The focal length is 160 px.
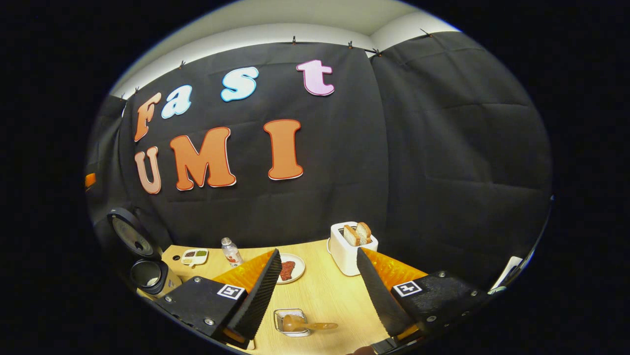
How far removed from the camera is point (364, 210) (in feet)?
2.70

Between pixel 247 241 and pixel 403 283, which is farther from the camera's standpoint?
pixel 247 241

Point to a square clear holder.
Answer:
[290, 323]

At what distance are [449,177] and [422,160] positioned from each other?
0.16 metres

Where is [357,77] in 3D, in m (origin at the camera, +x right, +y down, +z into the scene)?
(0.240, -0.646, 0.698)

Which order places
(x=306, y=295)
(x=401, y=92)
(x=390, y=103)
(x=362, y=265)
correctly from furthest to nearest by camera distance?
(x=390, y=103), (x=401, y=92), (x=306, y=295), (x=362, y=265)

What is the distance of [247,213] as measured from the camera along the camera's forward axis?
69.5 cm

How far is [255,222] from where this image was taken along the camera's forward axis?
0.71 meters

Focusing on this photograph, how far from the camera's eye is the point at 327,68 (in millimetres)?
655

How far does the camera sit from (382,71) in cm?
68.2

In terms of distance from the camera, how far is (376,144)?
0.78m

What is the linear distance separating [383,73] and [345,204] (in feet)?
3.04

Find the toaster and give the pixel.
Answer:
(346, 251)

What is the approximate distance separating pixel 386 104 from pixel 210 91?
949mm

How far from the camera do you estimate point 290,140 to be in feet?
2.25

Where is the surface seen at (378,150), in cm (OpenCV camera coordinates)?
(34.1, -16.7, 78.5)

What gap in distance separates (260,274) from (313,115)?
72.8 cm

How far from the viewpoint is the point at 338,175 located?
2.498 ft

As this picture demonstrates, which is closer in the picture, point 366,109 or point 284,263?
point 284,263
